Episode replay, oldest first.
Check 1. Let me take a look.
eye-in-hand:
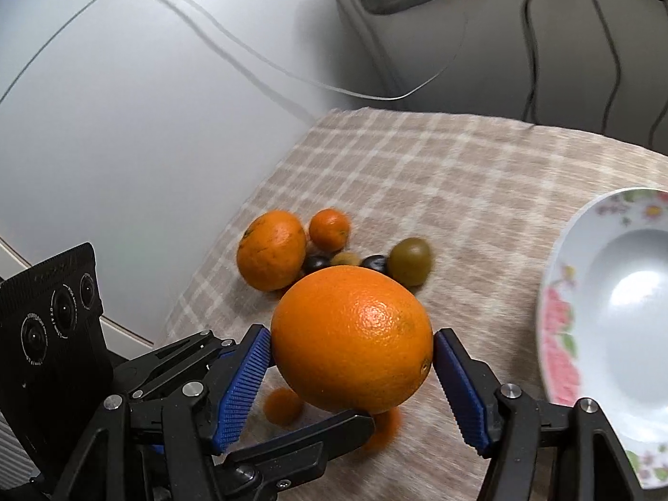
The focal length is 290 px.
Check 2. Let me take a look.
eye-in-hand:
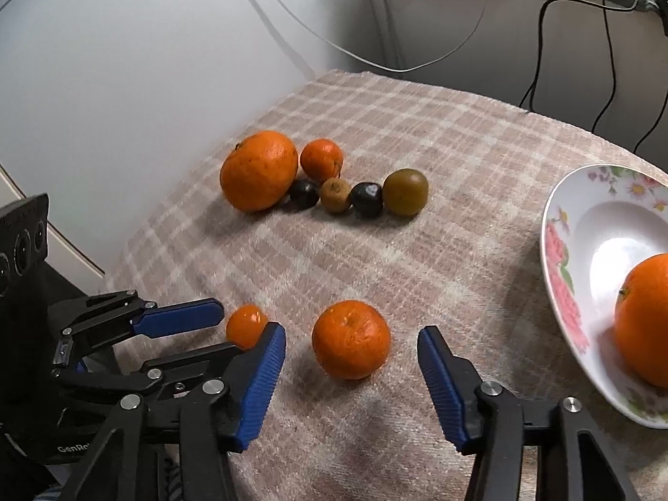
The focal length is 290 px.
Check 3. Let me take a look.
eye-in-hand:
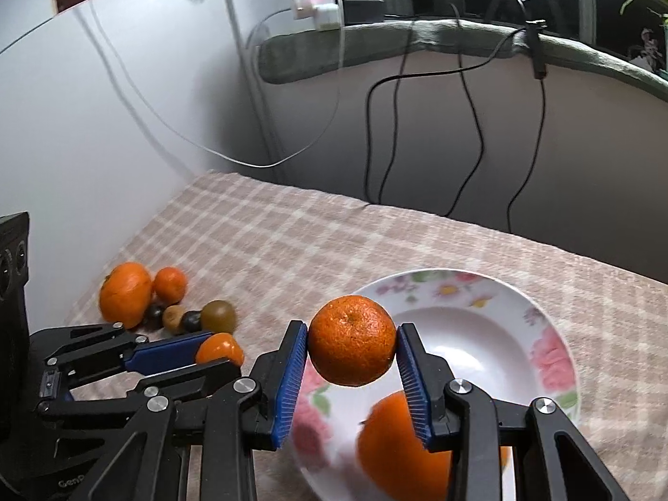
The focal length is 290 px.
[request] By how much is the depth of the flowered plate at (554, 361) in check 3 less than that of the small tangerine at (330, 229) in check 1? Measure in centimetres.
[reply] 10.2 centimetres
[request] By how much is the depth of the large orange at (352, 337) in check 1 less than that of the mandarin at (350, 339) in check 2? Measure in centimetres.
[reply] 3.4 centimetres
